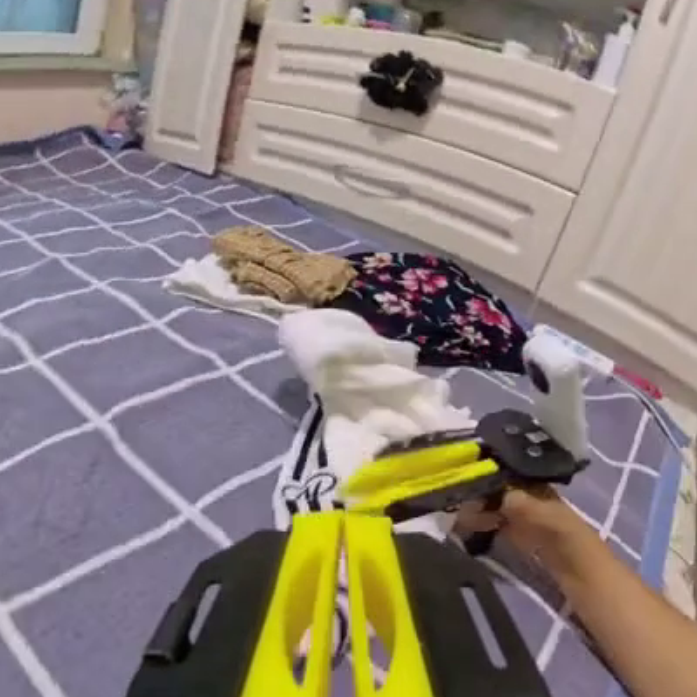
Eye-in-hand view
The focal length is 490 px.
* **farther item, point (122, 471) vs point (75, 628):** point (122, 471)
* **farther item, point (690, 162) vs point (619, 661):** point (690, 162)
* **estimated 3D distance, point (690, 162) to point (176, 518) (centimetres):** 97.3
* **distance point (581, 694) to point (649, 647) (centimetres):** 6.6
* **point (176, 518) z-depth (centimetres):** 34.2
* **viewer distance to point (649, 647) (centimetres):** 28.5
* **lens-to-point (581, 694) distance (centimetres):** 28.1
